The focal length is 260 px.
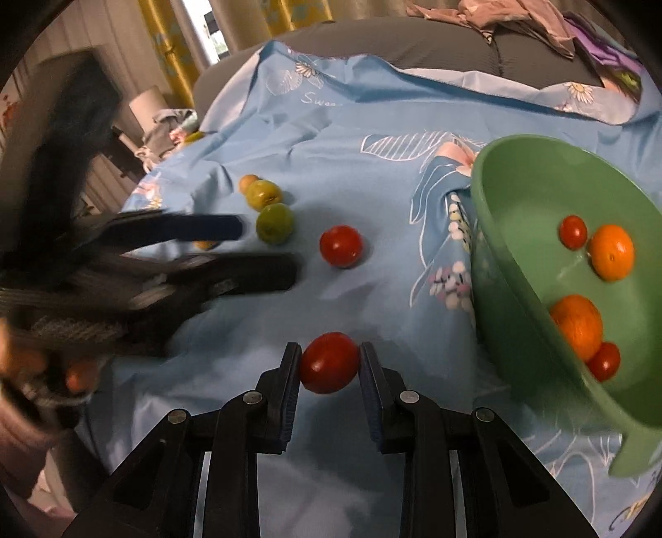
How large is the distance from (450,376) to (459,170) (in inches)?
5.99

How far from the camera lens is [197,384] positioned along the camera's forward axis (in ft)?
0.505

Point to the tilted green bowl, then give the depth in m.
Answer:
[516, 331], 0.076 m

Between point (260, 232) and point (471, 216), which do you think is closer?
point (471, 216)

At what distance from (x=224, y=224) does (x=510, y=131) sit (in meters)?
0.378

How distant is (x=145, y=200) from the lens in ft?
1.221

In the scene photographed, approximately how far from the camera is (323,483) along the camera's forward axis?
0.325ft

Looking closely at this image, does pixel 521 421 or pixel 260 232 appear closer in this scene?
pixel 521 421

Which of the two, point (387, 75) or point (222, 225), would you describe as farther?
point (387, 75)

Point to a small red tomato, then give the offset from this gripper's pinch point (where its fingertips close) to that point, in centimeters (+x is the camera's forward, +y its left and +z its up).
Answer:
(329,364), offset (-2.6, 0.1, 0.3)

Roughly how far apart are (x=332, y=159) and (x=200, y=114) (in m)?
0.577

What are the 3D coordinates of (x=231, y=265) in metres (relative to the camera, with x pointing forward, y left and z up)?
(0.094, 0.038, 0.007)

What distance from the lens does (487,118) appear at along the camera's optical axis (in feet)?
0.889

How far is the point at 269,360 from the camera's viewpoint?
157mm

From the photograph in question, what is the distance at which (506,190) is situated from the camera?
0.136 meters

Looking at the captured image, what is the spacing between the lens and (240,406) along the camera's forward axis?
0.236 ft

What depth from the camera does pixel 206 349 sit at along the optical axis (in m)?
0.173

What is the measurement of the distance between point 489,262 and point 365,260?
0.105m

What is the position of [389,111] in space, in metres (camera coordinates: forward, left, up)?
(0.343, -0.098, 0.285)
